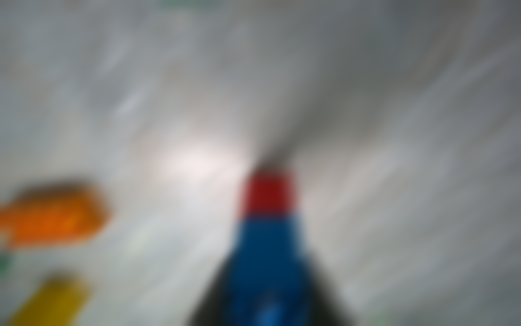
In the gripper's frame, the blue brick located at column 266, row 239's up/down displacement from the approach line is 1.6 centimeters up.
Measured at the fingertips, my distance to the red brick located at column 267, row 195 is 3.8 centimeters.
